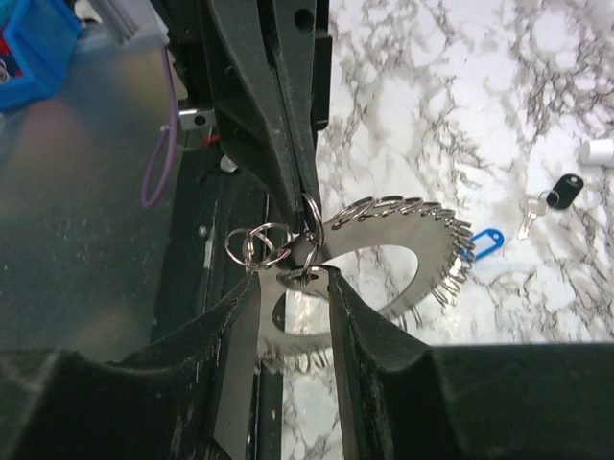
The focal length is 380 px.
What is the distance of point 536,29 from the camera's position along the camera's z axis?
0.49 metres

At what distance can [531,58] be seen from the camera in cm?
47.2

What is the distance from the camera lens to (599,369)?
0.107 ft

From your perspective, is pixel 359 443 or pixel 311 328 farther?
pixel 311 328

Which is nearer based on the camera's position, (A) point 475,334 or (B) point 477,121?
(A) point 475,334

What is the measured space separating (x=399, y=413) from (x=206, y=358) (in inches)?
1.59

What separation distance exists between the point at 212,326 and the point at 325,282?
0.08 m

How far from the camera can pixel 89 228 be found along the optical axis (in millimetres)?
510

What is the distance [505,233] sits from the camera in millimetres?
379

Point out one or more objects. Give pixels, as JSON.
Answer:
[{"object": "keyring", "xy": [318, 222]}]

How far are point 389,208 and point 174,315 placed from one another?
1.097 ft

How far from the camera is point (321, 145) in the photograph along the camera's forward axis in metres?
0.49

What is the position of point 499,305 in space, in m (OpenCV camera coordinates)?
(0.178, 0.069, 0.350)

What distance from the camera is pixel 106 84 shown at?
0.65m

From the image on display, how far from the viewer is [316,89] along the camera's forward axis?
19.4cm

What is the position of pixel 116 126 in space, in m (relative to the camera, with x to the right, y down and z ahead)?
(-0.307, -0.169, 0.595)

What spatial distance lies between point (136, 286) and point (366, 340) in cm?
43.0

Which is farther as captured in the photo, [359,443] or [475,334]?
[475,334]
